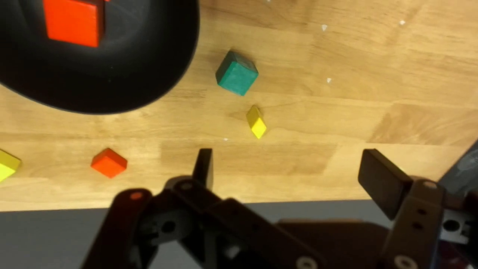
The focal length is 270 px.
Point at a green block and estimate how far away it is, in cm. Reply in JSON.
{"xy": [239, 76], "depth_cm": 29.1}
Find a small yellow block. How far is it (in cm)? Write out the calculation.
Pixel: (257, 121)
Edge pixels: (250, 109), (262, 136)
Size in pixels = √((262 - 250)² + (136 - 109)²) = 30 px
Actual size ≈ 3.8 cm
Depth = focal length × actual size / size in pixels = 270 × 3.8 / 30 = 34.2 cm
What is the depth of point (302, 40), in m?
0.305
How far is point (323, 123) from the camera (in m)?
0.393
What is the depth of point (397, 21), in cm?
31.1
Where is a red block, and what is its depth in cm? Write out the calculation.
Pixel: (108, 163)
Edge pixels: (96, 155), (122, 172)
Size in pixels = √((122 - 96)² + (172 - 155)²) = 31 px
Actual size ≈ 3.8 cm
Depth = focal length × actual size / size in pixels = 270 × 3.8 / 31 = 33.1 cm
